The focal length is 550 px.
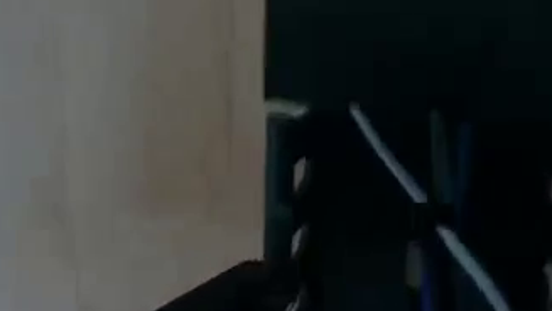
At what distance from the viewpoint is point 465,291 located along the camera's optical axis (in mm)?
85

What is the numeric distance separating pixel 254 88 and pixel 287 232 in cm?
4.5

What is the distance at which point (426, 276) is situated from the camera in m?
0.092

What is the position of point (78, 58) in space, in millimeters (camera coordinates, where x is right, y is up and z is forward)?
(-45, 22, 140)

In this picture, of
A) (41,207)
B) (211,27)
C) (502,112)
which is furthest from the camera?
(41,207)

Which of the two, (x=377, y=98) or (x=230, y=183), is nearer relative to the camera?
(x=377, y=98)

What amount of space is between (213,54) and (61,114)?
0.137 ft

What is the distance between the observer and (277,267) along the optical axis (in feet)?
0.304

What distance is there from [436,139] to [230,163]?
0.055m

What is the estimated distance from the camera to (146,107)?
0.136m

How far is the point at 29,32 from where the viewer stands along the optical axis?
0.467ft

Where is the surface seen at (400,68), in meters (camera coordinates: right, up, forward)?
(0.022, 0.015, 0.096)

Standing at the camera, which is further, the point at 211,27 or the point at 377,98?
the point at 211,27

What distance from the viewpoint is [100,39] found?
13.7 centimetres

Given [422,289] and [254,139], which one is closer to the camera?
[422,289]

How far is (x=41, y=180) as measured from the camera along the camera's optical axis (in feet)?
0.486

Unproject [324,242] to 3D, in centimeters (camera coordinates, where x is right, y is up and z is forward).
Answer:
(0.9, -1.6, 10.0)

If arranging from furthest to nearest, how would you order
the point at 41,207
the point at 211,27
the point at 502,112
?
the point at 41,207, the point at 211,27, the point at 502,112

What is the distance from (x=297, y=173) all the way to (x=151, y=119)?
0.055 m

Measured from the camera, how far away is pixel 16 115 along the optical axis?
14.7 cm

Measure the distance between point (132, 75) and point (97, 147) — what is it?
20mm

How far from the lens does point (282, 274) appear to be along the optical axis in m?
0.093
